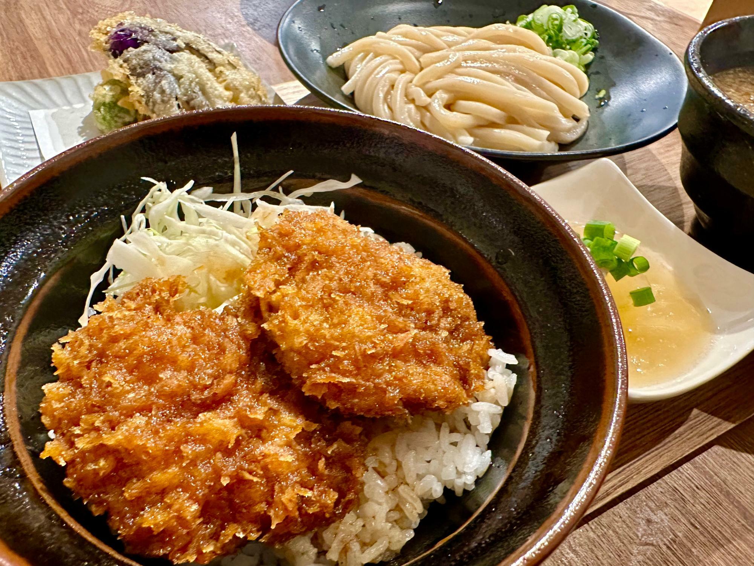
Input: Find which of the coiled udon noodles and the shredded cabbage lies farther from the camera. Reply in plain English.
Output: The coiled udon noodles is the more distant one.
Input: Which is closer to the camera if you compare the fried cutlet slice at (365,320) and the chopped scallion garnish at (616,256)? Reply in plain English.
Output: The nearer one is the fried cutlet slice.
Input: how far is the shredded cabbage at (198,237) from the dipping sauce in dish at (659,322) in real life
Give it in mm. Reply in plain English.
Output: 160 millimeters or so.
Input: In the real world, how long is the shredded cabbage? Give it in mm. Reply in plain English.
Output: Roughly 90 millimeters.
